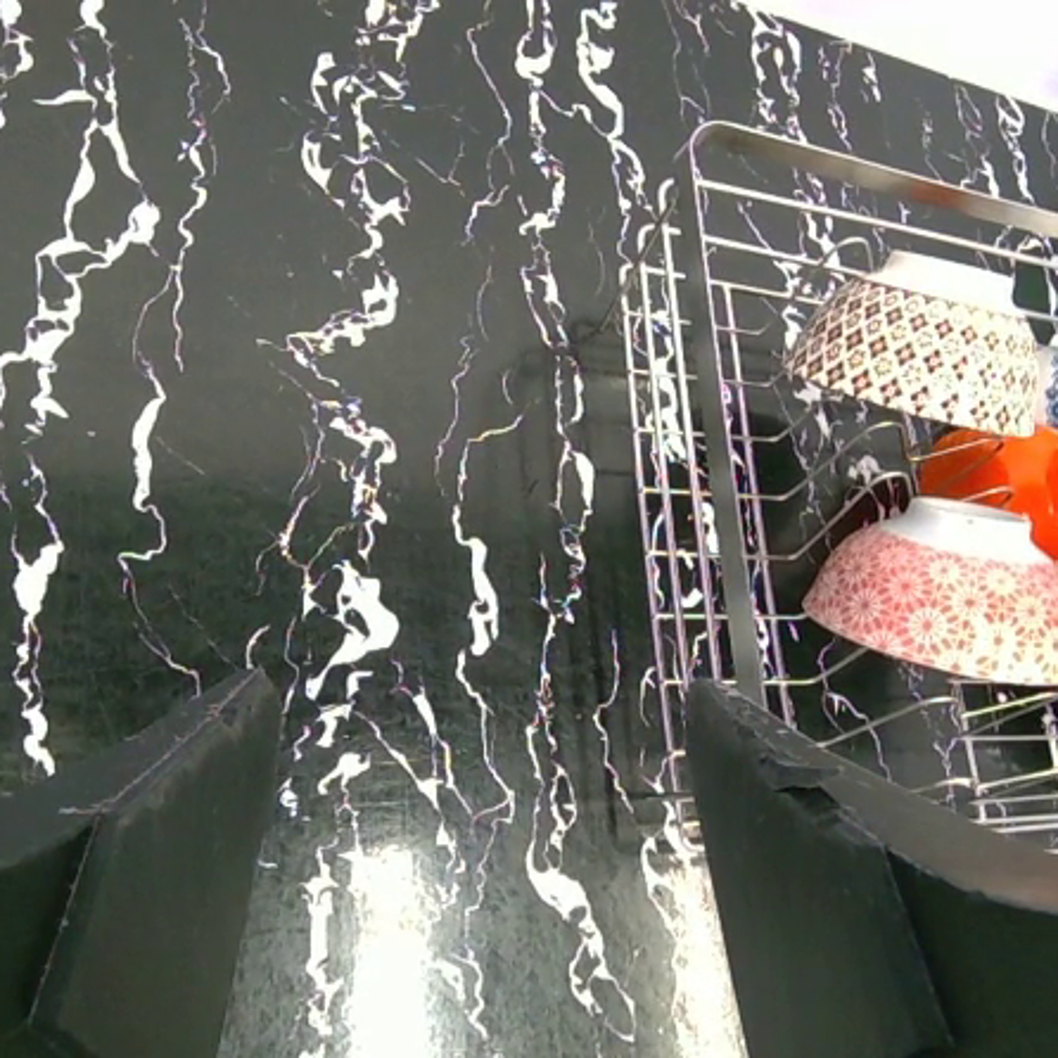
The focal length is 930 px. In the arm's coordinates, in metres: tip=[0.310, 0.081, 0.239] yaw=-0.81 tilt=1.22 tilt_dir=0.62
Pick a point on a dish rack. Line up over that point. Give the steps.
Dish rack: pixel (760, 468)
Spot straight below the gripper: (273, 804)
Gap right in the image ≈ 0.235 m
Gap up in the image ≈ 0.183 m
Image right, in the arm's axes = (cos(yaw), sin(yaw)) = (cos(-0.81), sin(-0.81)) = (0.689, -0.724)
Image up, in the arm's axes = (-sin(yaw), cos(yaw)) = (0.724, 0.689)
Move = gap right × image right + gap up × image up = 0.235 × (0.689, -0.724) + 0.183 × (0.724, 0.689) = (0.294, -0.044) m
New position = tip + move = (0.310, 0.081) + (0.294, -0.044) = (0.604, 0.037) m
Length of the move = √(0.294² + (-0.044)²) = 0.297 m
Already lined up (within 0.02 m)? 0.297 ≥ 0.02, so no
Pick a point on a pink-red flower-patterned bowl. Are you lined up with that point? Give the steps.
Pink-red flower-patterned bowl: pixel (945, 587)
Spot straight below the gripper: (273, 804)
Gap right in the image ≈ 0.237 m
Gap up in the image ≈ 0.086 m
Image right, in the arm's axes = (cos(yaw), sin(yaw)) = (cos(-0.81), sin(-0.81)) = (0.689, -0.724)
Image up, in the arm's axes = (-sin(yaw), cos(yaw)) = (0.724, 0.689)
Move = gap right × image right + gap up × image up = 0.237 × (0.689, -0.724) + 0.086 × (0.724, 0.689) = (0.226, -0.112) m
New position = tip + move = (0.310, 0.081) + (0.226, -0.112) = (0.536, -0.031) m
Length of the move = √(0.226² + (-0.112)²) = 0.252 m
Lined up (within 0.02 m)? 0.252 ≥ 0.02, so no
